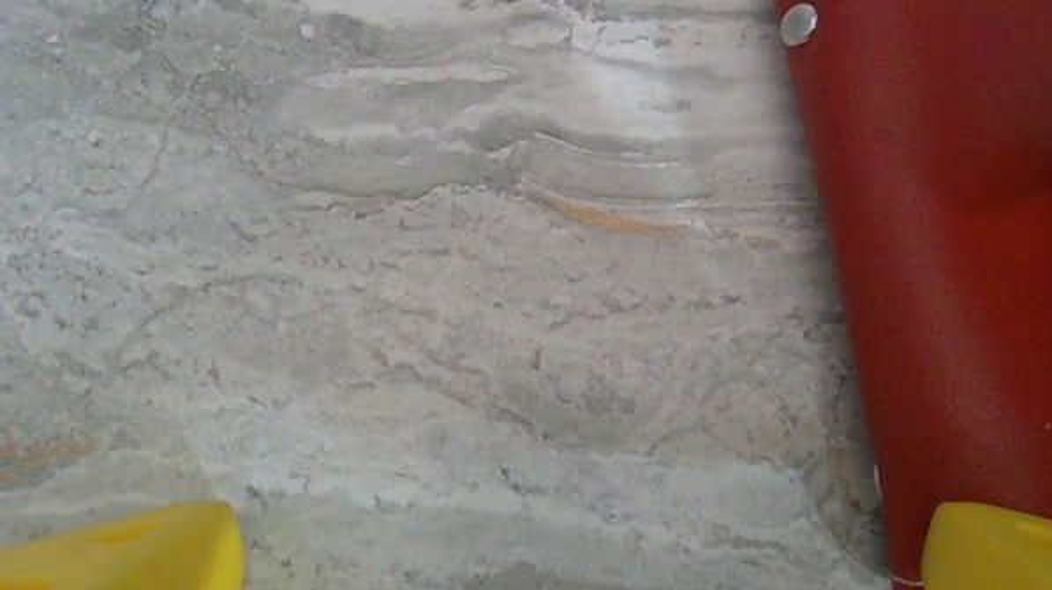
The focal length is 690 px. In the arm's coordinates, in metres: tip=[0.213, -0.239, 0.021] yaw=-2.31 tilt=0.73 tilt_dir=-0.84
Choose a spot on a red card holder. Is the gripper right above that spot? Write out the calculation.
Red card holder: pixel (961, 57)
Where the gripper would land: (577, 538)
Error right in the picture ~ 0.061 m
Error up in the picture ~ 0.074 m
Picture right, in the arm's axes = (cos(yaw), sin(yaw)) = (cos(-2.31), sin(-2.31)) = (-0.674, -0.739)
Picture up, in the arm's axes = (-sin(yaw), cos(yaw)) = (0.739, -0.674)
Move = error right * picture right + error up * picture up = 0.061 * (-0.674, -0.739) + 0.074 * (0.739, -0.674) = (0.014, -0.095) m
Goal = tip + move = (0.213, -0.239) + (0.014, -0.095) = (0.227, -0.334) m
Length of the move = sqrt(0.014**2 + (-0.095)**2) = 0.096 m
Lined up (within 0.02 m)? 0.096 >= 0.02, so no
